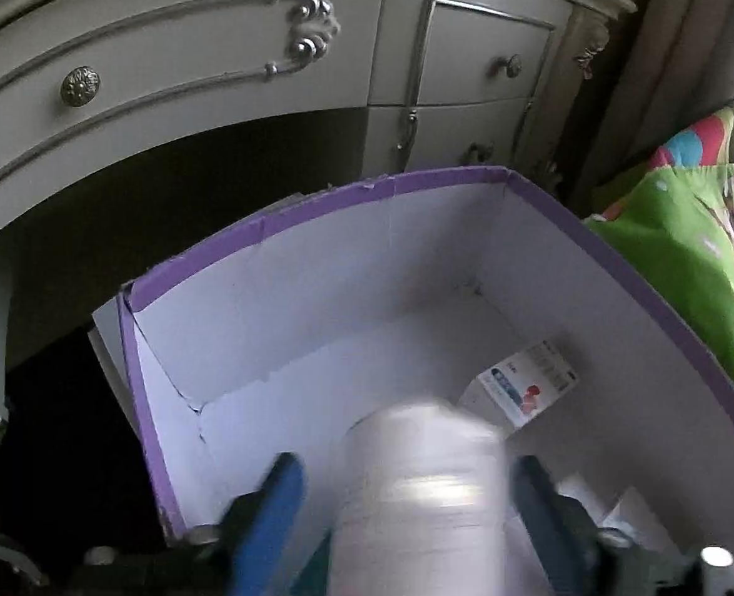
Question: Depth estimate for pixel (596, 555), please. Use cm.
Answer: 5.9 cm

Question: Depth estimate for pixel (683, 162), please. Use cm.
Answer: 23.8 cm

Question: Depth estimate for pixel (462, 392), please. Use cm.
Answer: 24.4 cm

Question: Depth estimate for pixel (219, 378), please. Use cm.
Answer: 22.9 cm

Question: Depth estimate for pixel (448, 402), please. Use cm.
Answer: 24.8 cm

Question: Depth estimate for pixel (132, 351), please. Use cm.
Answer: 14.0 cm

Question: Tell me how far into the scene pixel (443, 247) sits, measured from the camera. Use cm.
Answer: 27.1 cm

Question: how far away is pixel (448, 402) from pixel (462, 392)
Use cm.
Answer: 1.2 cm

